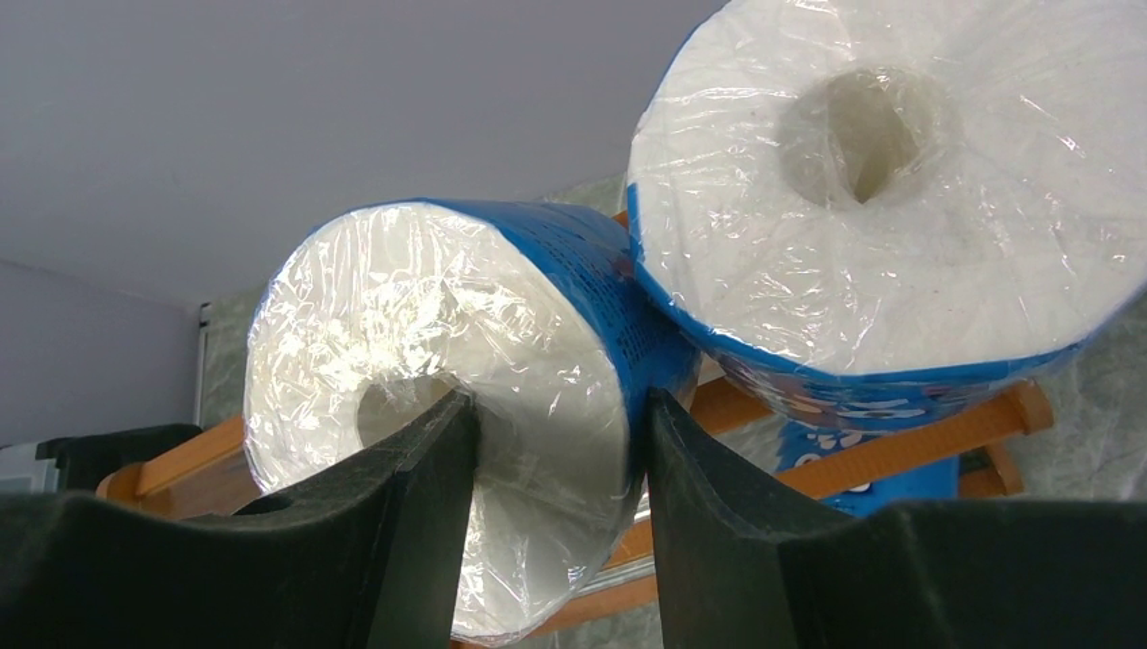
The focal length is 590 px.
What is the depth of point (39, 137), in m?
0.479
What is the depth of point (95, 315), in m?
0.750
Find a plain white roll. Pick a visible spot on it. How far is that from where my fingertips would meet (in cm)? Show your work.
Where the fingertips would meet: pixel (561, 395), depth ≈ 14.9 cm
Plain white roll: pixel (432, 298), depth ≈ 13.3 cm
Forward = object depth − fingertip depth = 13.3 − 14.9 = -1.6 cm
Right of the fingertips ≈ -2.9 cm
Down from the fingertips ≈ -2.4 cm
Total distance = √(forward² + right² + down²) = √((-1.6)² + (-2.9)² + (-2.4)²) = 4.1 cm
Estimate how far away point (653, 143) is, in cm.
14.4
